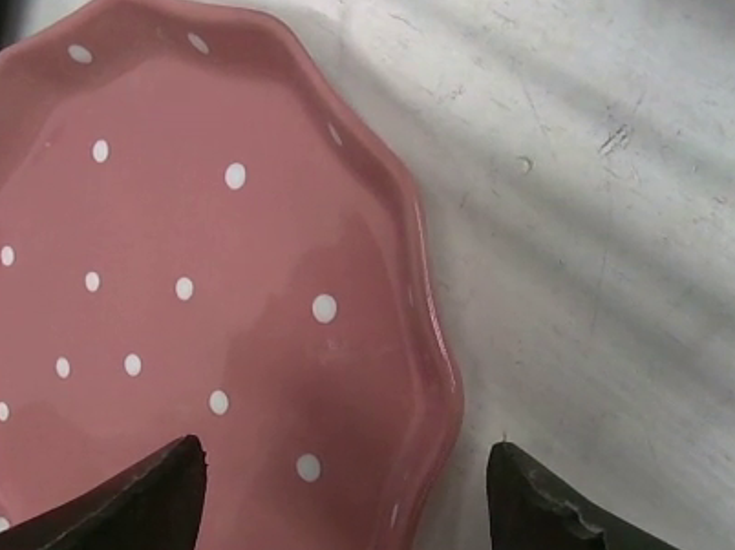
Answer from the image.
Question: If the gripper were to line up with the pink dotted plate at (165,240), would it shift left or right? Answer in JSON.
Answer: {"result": "left"}

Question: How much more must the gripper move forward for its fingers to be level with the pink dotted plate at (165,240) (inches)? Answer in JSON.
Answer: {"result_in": 3.0}

